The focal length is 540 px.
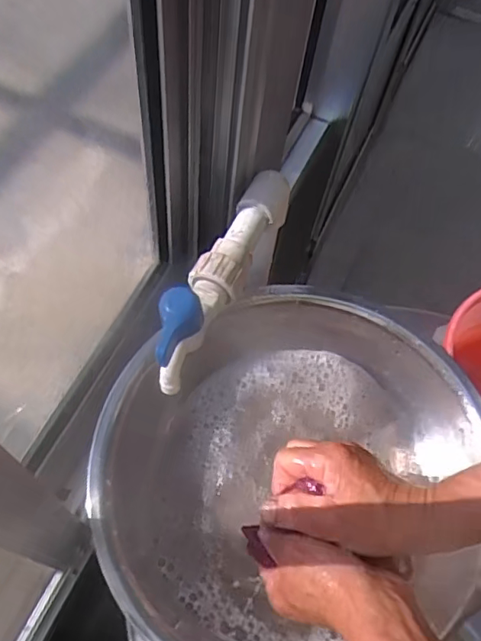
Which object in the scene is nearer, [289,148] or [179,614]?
[179,614]

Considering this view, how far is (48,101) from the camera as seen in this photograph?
1.717m

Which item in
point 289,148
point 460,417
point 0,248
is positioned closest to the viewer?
point 460,417

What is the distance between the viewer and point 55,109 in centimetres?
175.7

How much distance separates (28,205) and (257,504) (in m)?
1.304

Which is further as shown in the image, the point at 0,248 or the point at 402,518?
the point at 0,248

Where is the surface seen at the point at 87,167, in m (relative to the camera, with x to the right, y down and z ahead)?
(-0.446, -0.444, 1.596)

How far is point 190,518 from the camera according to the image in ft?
1.530

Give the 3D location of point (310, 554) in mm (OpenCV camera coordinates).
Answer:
(46, 152, 347)

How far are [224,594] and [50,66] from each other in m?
1.636

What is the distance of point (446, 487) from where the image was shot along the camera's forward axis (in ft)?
1.139

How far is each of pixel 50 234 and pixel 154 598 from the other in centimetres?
123.7

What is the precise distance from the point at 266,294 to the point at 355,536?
236 millimetres

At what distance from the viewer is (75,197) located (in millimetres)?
1548

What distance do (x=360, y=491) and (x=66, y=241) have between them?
129.1cm

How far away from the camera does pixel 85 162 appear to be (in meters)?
1.604

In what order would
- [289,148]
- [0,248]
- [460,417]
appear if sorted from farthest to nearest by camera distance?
[0,248] → [289,148] → [460,417]

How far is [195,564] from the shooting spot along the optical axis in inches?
17.54

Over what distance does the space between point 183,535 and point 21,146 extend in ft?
4.753

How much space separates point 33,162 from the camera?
157.0cm

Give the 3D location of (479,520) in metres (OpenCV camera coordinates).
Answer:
(0.148, 0.124, 0.332)

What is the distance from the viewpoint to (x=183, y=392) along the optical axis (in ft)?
1.723
